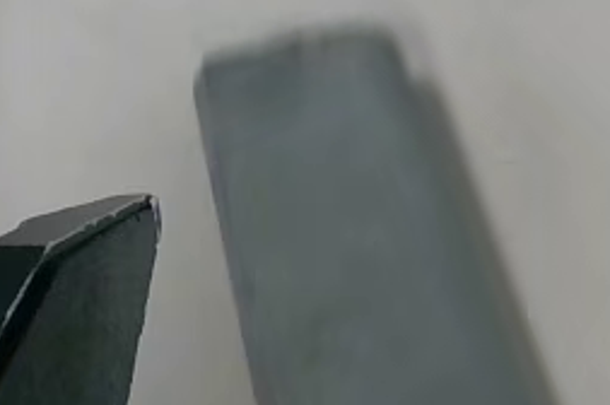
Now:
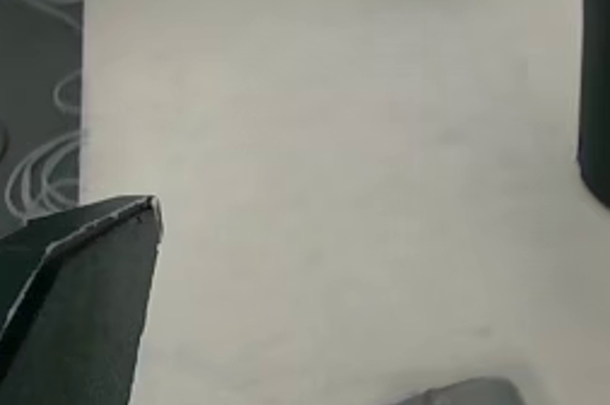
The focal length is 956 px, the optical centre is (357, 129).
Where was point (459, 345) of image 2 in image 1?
[345, 0]
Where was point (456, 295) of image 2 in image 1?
out of view
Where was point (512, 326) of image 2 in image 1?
out of view
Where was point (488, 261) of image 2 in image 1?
out of view
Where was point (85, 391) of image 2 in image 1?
on the gripper
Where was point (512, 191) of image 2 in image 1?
out of view
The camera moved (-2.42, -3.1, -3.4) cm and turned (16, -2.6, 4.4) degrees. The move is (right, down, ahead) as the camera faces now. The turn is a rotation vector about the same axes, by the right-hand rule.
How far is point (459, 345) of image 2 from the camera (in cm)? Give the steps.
Match in image 1: (345, 0)
Lens distortion: small
With the camera's turn undone = (345, 0) rotated by (-16, 2.6, -4.4) degrees = (389, 268)
Disparity in y = 268 - 345 = -77 px
Pixels from centre = 268 - 129 = 139 px
Depth = (focal length * move down - pixels from centre * move ahead) / disparity = (956 * (-3.1) - 139 * (-3.4)) / (-77) = (-2963.6 - (-472.6)) / (-77) = -2491 / (-77) = 32.4 cm
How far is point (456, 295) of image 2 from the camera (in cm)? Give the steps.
Match in image 1: out of view, so can't triangulate
Estimated depth: about 33.1 cm
